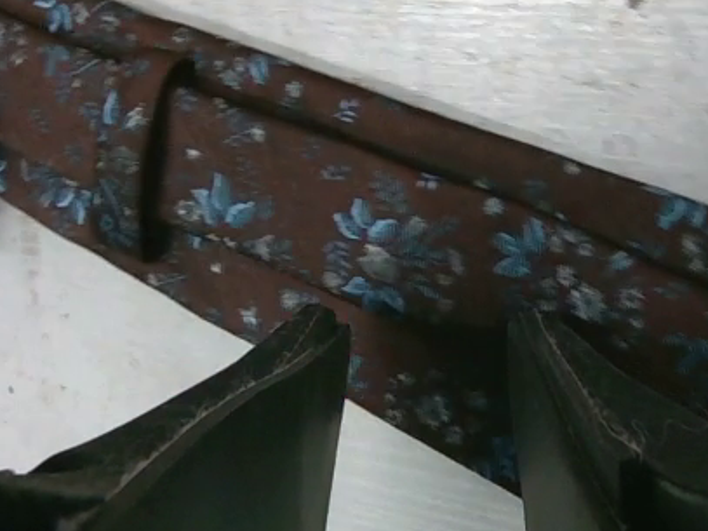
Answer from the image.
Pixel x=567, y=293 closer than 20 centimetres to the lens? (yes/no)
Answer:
Yes
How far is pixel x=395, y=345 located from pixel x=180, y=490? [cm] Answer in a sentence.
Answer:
Pixel x=395, y=345 and pixel x=180, y=490 are 9.8 centimetres apart.
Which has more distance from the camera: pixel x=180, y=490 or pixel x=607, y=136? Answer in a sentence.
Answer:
In this photo, of pixel x=607, y=136 and pixel x=180, y=490, the more distant one is pixel x=607, y=136.
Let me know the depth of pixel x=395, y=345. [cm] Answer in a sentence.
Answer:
The camera is separated from pixel x=395, y=345 by 16.0 centimetres.
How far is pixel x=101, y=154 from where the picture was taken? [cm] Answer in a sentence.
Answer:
The distance between the lens and pixel x=101, y=154 is 17.6 centimetres.
